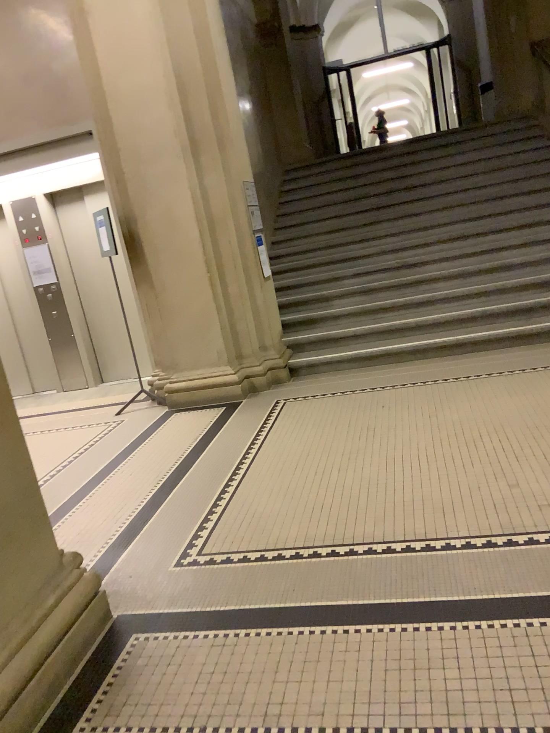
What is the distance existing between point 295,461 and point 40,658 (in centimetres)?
195

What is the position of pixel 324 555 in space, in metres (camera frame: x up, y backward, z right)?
(-0.84, -2.59, 0.21)

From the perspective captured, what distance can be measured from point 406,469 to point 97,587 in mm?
1672

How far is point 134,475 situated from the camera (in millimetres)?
3973

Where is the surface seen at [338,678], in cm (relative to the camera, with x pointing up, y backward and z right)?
(-99, -189, 20)

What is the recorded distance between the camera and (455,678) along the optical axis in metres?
1.80

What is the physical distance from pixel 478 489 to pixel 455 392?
62.5 inches

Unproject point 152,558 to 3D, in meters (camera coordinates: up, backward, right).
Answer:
(-0.93, -2.84, -0.57)

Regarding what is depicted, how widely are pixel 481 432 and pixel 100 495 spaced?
91.3 inches

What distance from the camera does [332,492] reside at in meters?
3.18

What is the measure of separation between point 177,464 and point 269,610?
185cm

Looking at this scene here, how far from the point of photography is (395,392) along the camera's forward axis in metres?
4.66

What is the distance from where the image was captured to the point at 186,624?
7.59 feet

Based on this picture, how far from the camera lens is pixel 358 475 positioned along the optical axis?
3.32 metres

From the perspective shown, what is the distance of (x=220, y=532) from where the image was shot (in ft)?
9.73

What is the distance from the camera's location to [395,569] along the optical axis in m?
2.38

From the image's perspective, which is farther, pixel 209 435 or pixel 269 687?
pixel 209 435

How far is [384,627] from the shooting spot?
2.09 m

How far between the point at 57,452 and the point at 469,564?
3.43 m
